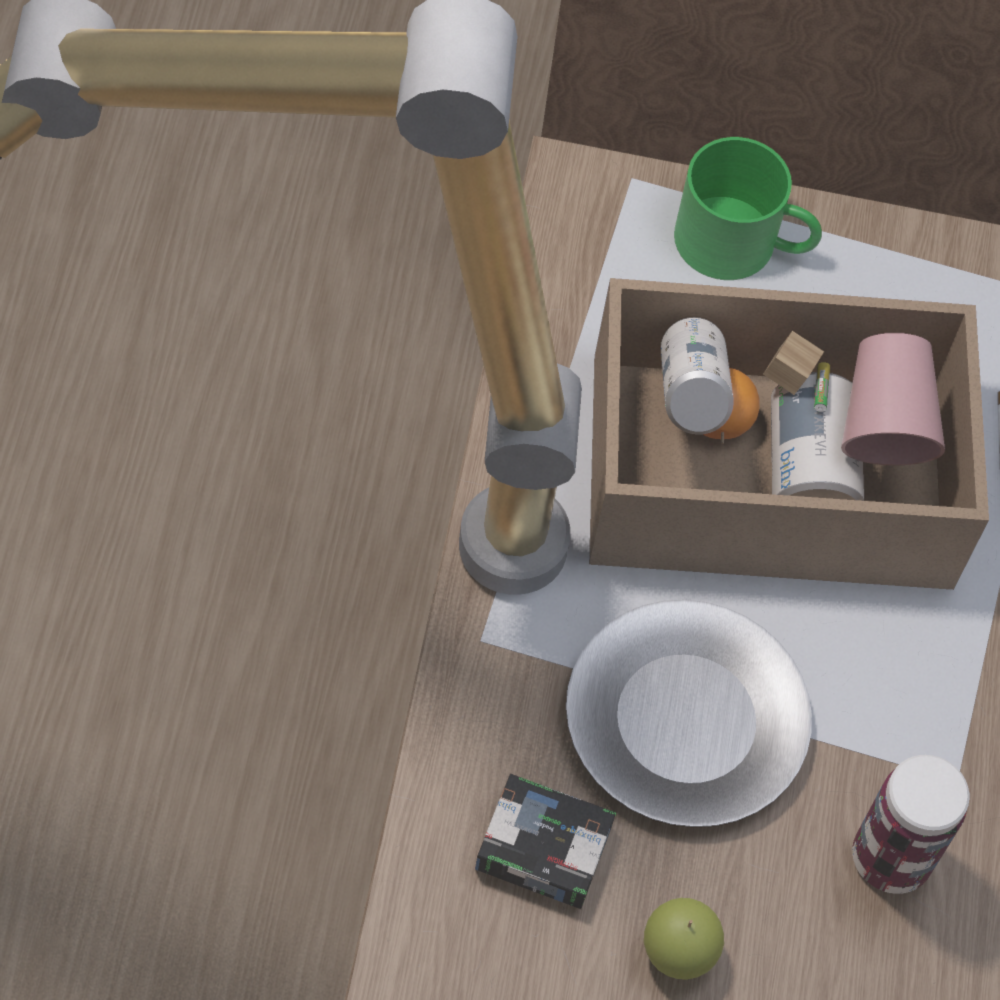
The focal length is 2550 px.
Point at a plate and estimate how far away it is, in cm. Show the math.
Position in the image: (689, 712)
Endpoints: (579, 658), (799, 768)
Apparent size = √((799 - 579)² + (768 - 658)²) = 246 px
Physical size ≈ 19.2 cm
Depth = focal length × physical size / apparent size = 2550 × 19.2 / 246 = 199.0 cm
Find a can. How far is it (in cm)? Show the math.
Position in the image: (696, 376)
Endpoints: (663, 379), (729, 372)
Apparent size = √((729 - 663)² + (379 - 372)²) = 66 px
Physical size ≈ 5.1 cm
Depth = focal length × physical size / apparent size = 2550 × 5.1 / 66 = 197.0 cm
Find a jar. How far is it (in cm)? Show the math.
Position in the image: (910, 824)
Endpoints: (873, 803), (948, 844)
Apparent size = √((948 - 873)² + (844 - 803)²) = 85 px
Physical size ≈ 6.2 cm
Depth = focal length × physical size / apparent size = 2550 × 6.2 / 85 = 186.0 cm
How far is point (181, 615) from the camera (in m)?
3.046
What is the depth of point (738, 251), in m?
2.179
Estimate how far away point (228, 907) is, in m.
2.876
